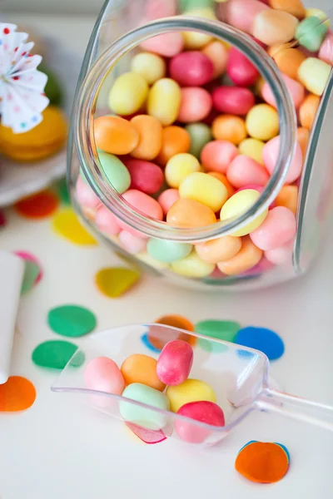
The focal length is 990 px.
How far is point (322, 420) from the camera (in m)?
0.401
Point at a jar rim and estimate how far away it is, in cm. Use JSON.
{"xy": [92, 154], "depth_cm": 43.5}
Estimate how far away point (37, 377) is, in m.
0.429
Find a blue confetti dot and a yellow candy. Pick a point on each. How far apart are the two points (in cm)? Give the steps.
Blue confetti dot: at (261, 341), depth ≈ 44.8 cm
Yellow candy: at (189, 393), depth ≈ 40.9 cm
Gap in the image plane ≈ 3.8 cm
Depth gap = 44.8 - 40.9 = 3.9 cm
Total distance = sqrt(gap in the image plane^2 + depth gap^2) = sqrt(3.8^2 + 3.9^2) = 5.4 cm
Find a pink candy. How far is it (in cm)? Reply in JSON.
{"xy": [198, 415], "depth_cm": 39.8}
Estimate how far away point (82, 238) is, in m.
0.498
